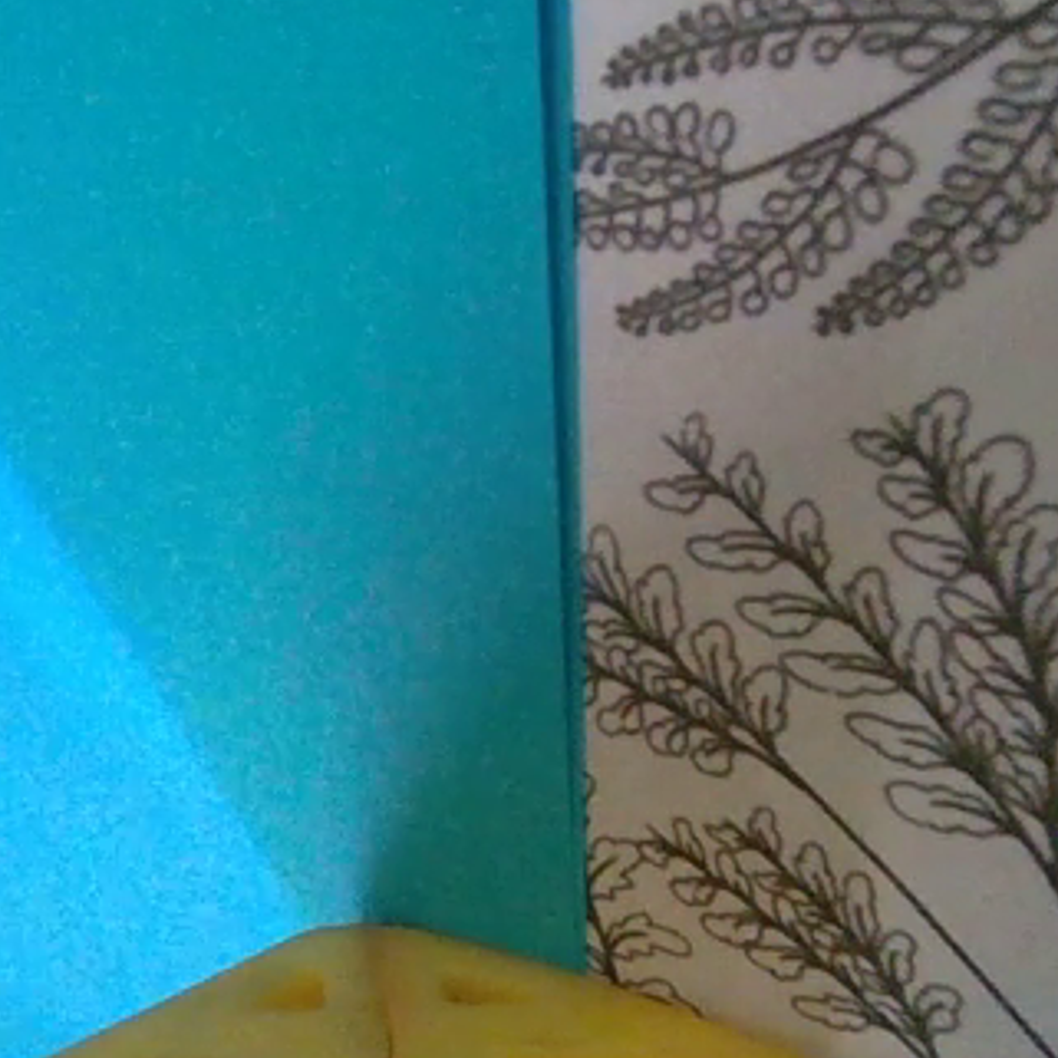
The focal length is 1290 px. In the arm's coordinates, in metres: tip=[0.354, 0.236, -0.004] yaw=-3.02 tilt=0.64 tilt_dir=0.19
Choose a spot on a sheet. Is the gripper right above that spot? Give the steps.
Sheet: pixel (84, 298)
Spot straight below the gripper: (401, 983)
Gap right in the picture ≈ -0.023 m
Gap up in the picture ≈ 0.048 m
Picture right, in the arm's axes = (cos(yaw), sin(yaw)) = (cos(-3.02), sin(-3.02)) = (-0.993, -0.121)
Picture up, in the arm's axes = (-sin(yaw), cos(yaw)) = (0.121, -0.993)
Move = gap right · picture right + gap up · picture up = -0.023 · (-0.993, -0.121) + 0.048 · (0.121, -0.993) = (0.029, -0.045) m
Goal = tip + move = (0.354, 0.236) + (0.029, -0.045) = (0.383, 0.191) m
Distance to move = √(0.029² + (-0.045)²) = 0.054 m
Lined up (within 0.02 m)? 0.054 ≥ 0.02, so no
